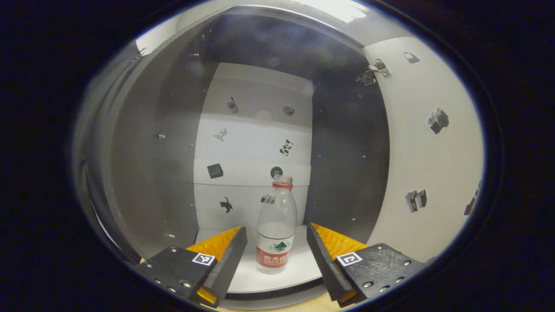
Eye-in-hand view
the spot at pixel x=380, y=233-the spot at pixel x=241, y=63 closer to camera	the spot at pixel x=380, y=233
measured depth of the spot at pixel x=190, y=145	11 inches
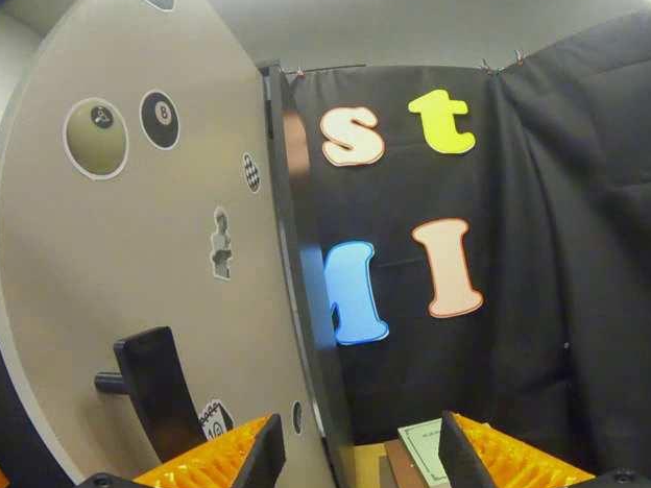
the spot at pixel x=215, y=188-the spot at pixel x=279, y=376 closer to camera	the spot at pixel x=215, y=188
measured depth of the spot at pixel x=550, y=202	31 inches
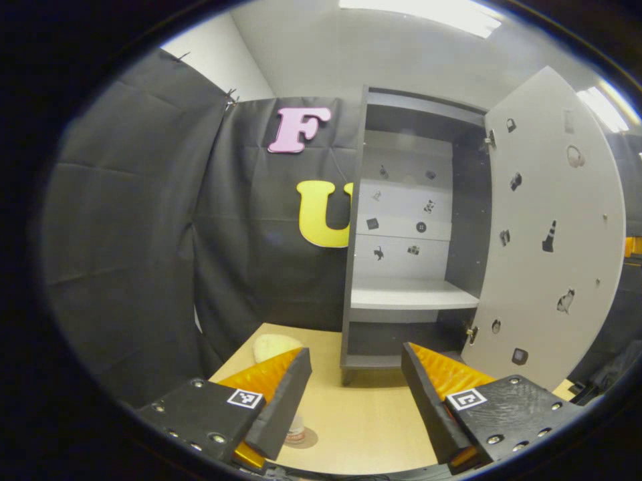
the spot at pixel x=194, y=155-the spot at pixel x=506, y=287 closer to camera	the spot at pixel x=506, y=287
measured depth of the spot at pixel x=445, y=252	26 inches
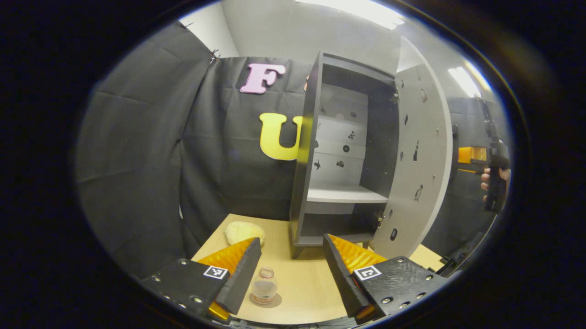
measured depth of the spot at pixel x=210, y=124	29 inches
